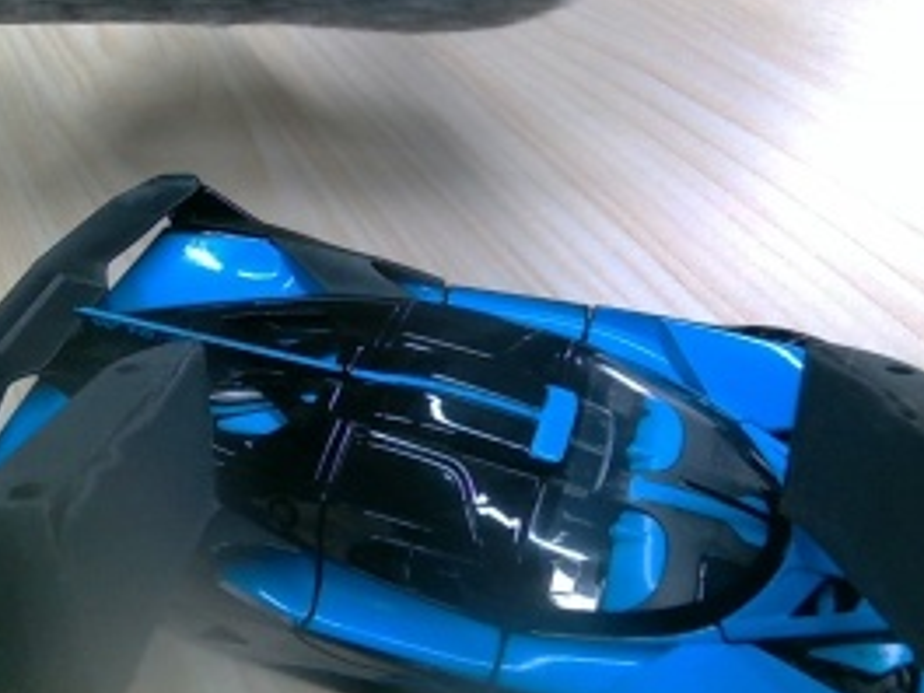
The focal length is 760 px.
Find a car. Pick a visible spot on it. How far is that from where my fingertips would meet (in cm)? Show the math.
Where the fingertips would meet: at (492, 400), depth: about 11.2 cm
Car: at (502, 533), depth: about 9.3 cm
Ahead = object depth - fingertip depth = 9.3 - 11.2 = -1.9 cm
Right of the fingertips: about 0.0 cm
Down from the fingertips: about 1.5 cm
Distance = sqrt(ahead^2 + right^2 + down^2) = sqrt((-1.9)^2 + 0.0^2 + 1.5^2) = 2.4 cm
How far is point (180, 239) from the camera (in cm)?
13.0
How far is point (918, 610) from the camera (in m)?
0.069
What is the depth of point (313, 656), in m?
0.099
